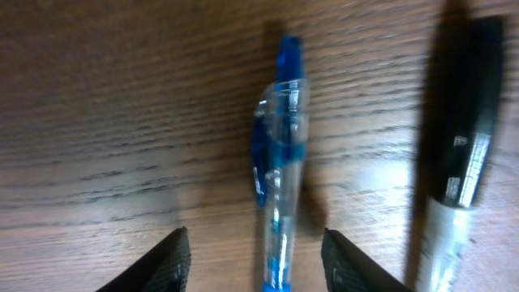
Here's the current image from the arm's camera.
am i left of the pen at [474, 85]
yes

